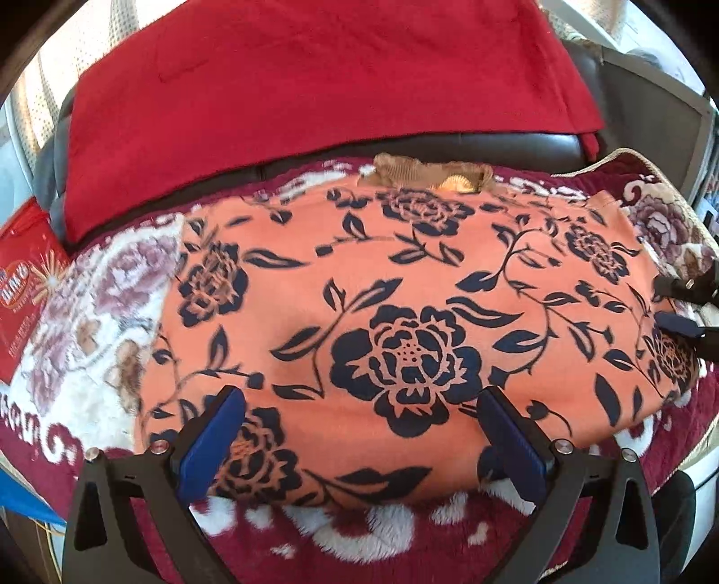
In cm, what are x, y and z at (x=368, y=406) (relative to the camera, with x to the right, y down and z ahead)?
(0.5, 4.5, 11.8)

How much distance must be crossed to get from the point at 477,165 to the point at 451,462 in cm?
28.7

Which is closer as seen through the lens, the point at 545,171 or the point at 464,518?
the point at 464,518

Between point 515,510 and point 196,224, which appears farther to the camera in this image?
point 196,224

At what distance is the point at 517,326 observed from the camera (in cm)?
13.5

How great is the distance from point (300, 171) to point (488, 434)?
0.38 meters

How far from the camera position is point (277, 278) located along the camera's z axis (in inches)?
6.48

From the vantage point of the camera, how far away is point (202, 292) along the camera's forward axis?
18.0 centimetres

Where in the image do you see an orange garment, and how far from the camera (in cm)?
(405, 292), 15.1 cm

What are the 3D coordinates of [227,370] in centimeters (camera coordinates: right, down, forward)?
(-7.4, 3.7, 14.3)

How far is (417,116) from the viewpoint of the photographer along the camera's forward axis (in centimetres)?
38.8

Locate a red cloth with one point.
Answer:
[315, 77]

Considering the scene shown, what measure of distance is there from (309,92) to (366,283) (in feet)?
1.38

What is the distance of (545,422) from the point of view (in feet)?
0.32

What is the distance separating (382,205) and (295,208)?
0.07 metres

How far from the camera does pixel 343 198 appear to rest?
21.1 cm

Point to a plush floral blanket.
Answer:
(99, 306)

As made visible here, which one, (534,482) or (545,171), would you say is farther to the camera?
(545,171)

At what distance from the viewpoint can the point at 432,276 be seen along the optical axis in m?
0.16

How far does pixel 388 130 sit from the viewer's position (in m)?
0.40

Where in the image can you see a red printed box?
(23,288)
